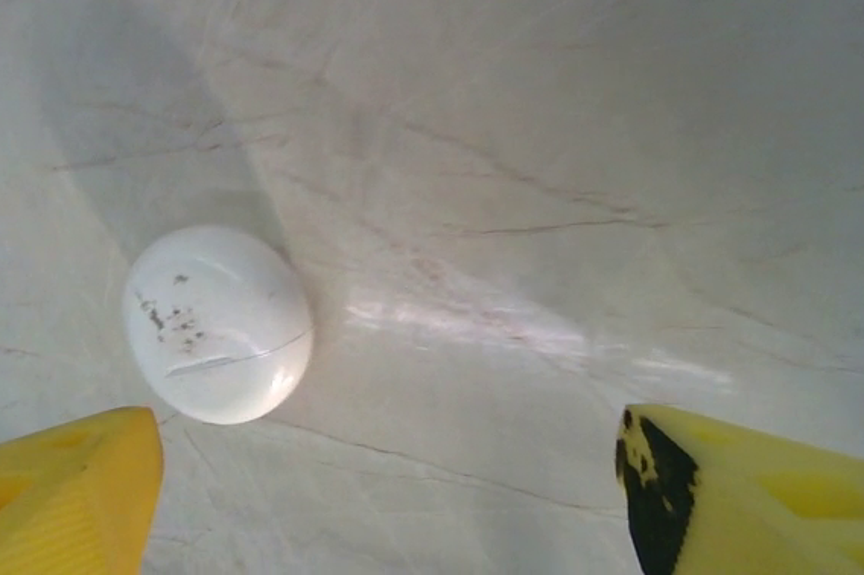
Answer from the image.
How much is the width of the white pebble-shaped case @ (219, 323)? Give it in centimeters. 4.6 cm
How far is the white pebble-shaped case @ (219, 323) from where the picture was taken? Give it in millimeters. 136 mm
